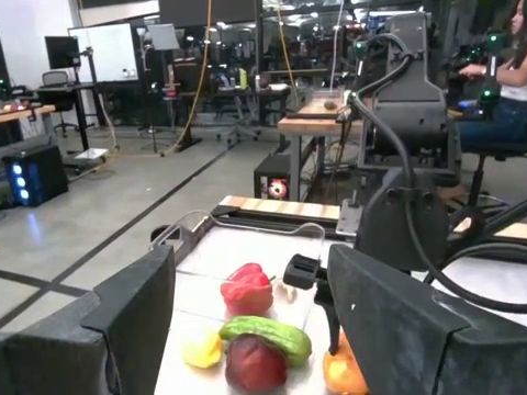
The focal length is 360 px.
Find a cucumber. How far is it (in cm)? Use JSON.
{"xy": [284, 335], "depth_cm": 46.3}
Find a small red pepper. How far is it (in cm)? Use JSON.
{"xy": [245, 290], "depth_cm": 53.8}
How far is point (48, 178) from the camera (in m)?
3.530
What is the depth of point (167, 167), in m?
4.359
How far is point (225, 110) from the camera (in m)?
5.141
